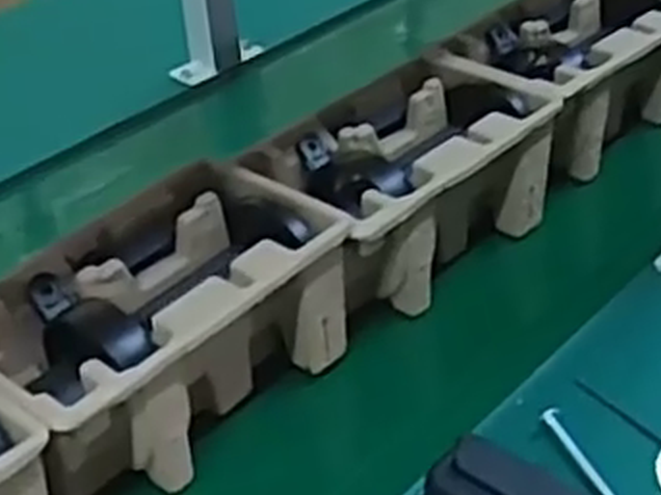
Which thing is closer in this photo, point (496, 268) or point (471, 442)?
point (471, 442)

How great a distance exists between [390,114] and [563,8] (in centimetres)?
25.9

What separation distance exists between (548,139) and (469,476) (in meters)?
0.308

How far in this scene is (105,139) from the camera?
42.80 inches

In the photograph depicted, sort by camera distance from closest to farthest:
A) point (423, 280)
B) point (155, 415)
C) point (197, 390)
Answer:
point (155, 415)
point (197, 390)
point (423, 280)

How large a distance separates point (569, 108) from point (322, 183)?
206 mm

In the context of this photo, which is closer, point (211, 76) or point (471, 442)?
point (471, 442)

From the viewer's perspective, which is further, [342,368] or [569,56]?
[569,56]

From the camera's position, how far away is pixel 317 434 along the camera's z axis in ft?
2.395

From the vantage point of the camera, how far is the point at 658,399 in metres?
0.680

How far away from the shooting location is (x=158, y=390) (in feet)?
2.017

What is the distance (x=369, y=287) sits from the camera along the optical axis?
78.2cm

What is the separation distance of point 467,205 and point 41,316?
12.66 inches

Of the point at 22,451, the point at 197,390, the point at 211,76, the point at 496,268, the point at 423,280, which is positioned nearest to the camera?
the point at 22,451

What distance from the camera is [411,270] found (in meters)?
0.765

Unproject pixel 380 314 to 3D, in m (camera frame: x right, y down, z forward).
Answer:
(0.036, 0.048, 0.786)

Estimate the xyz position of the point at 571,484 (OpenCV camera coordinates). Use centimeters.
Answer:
(13.8, 13.6, 62.8)

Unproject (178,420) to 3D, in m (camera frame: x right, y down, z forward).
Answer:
(-0.088, 0.100, 0.645)

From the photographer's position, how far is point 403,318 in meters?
0.794

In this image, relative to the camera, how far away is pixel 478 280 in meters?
0.859

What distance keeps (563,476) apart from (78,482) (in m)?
0.280

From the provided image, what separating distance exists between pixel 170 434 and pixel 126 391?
0.059m

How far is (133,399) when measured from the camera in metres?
0.602
